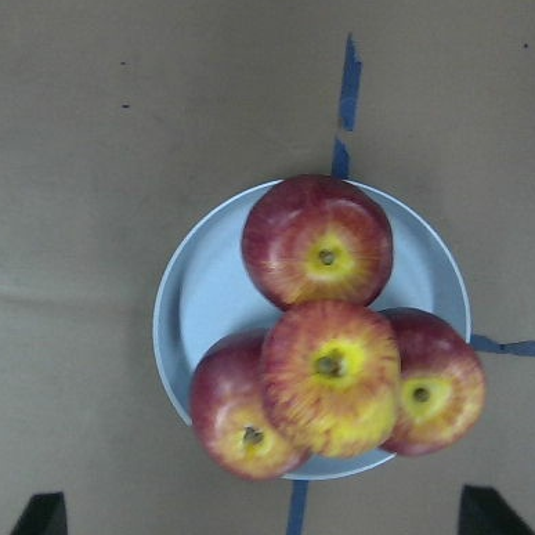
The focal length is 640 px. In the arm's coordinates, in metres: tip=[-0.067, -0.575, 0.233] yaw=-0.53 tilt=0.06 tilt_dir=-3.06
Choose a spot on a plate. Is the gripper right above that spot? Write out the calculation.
Plate: pixel (210, 300)
Where the gripper would land: (252, 339)
Offset right in the image ≈ -0.024 m
Offset up in the image ≈ 0.013 m
Image right, in the arm's axes = (cos(yaw), sin(yaw)) = (cos(-0.53), sin(-0.53)) = (0.863, -0.506)
Image up, in the arm's axes = (-sin(yaw), cos(yaw)) = (0.506, 0.863)
Move = offset right · image right + offset up · image up = -0.024 · (0.863, -0.506) + 0.013 · (0.506, 0.863) = (-0.014, 0.023) m
Target = tip + move = (-0.067, -0.575) + (-0.014, 0.023) = (-0.081, -0.552) m
Length of the move = √((-0.014)² + 0.023²) = 0.027 m
Lined up (within 0.02 m)? 0.027 ≥ 0.02, so no
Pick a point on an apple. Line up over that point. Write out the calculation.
Apple: pixel (317, 238)
Where the gripper would land: (252, 339)
Offset right in the image ≈ 0.031 m
Offset up in the image ≈ 0.055 m
Image right, in the arm's axes = (cos(yaw), sin(yaw)) = (cos(-0.53), sin(-0.53)) = (0.863, -0.506)
Image up, in the arm's axes = (-sin(yaw), cos(yaw)) = (0.506, 0.863)
Move = offset right · image right + offset up · image up = 0.031 · (0.863, -0.506) + 0.055 · (0.506, 0.863) = (0.055, 0.032) m
Target = tip + move = (-0.067, -0.575) + (0.055, 0.032) = (-0.012, -0.543) m
Length of the move = √(0.055² + 0.032²) = 0.064 m
Lined up already (within 0.02 m)? 0.064 ≥ 0.02, so no
